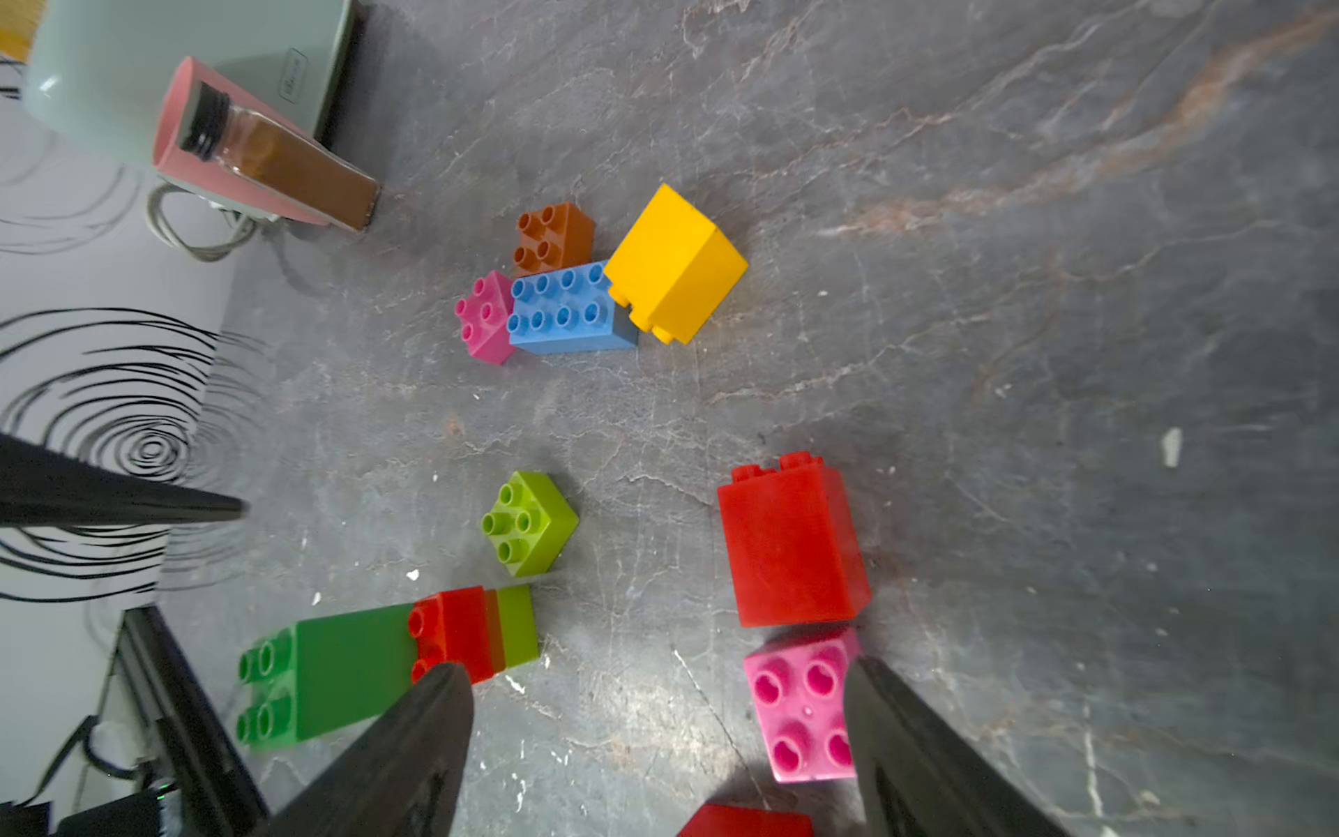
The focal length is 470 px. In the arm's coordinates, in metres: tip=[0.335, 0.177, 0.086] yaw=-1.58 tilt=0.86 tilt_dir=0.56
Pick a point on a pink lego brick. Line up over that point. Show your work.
Pink lego brick: pixel (797, 672)
Spot straight below the gripper: (778, 625)
Offset right in the image ≈ 0.010 m
Offset up in the image ≈ -0.009 m
Image right, in the arm's axes = (cos(yaw), sin(yaw)) = (cos(-1.58), sin(-1.58)) = (-0.009, -1.000)
Image up, in the arm's axes = (-sin(yaw), cos(yaw)) = (1.000, -0.009)
Move = offset right × image right + offset up × image up = 0.010 × (-0.009, -1.000) + (-0.009) × (1.000, -0.009) = (-0.009, -0.010) m
Goal = tip + move = (0.335, 0.177) + (-0.009, -0.010) = (0.326, 0.167) m
Distance to move = √((-0.009)² + (-0.010)²) = 0.013 m
Lined up to begin with (within 0.02 m)? 0.013 < 0.02, so yes
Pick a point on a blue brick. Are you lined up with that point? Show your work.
Blue brick: pixel (565, 315)
Spot straight below the gripper: (778, 625)
Offset right in the image ≈ -0.083 m
Offset up in the image ≈ 0.115 m
Image right, in the arm's axes = (cos(yaw), sin(yaw)) = (cos(-1.58), sin(-1.58)) = (-0.009, -1.000)
Image up, in the arm's axes = (-sin(yaw), cos(yaw)) = (1.000, -0.009)
Move = offset right × image right + offset up × image up = -0.083 × (-0.009, -1.000) + 0.115 × (1.000, -0.009) = (0.116, 0.082) m
Goal = tip + move = (0.335, 0.177) + (0.116, 0.082) = (0.451, 0.259) m
Distance to move = √(0.116² + 0.082²) = 0.142 m
Lined up (within 0.02 m)? 0.142 ≥ 0.02, so no
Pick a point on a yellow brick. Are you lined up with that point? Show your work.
Yellow brick: pixel (676, 266)
Spot straight below the gripper: (778, 625)
Offset right in the image ≈ -0.020 m
Offset up in the image ≈ 0.114 m
Image right, in the arm's axes = (cos(yaw), sin(yaw)) = (cos(-1.58), sin(-1.58)) = (-0.009, -1.000)
Image up, in the arm's axes = (-sin(yaw), cos(yaw)) = (1.000, -0.009)
Move = offset right × image right + offset up × image up = -0.020 × (-0.009, -1.000) + 0.114 × (1.000, -0.009) = (0.114, 0.019) m
Goal = tip + move = (0.335, 0.177) + (0.114, 0.019) = (0.449, 0.196) m
Distance to move = √(0.114² + 0.019²) = 0.116 m
Lined up (within 0.02 m)? 0.116 ≥ 0.02, so no
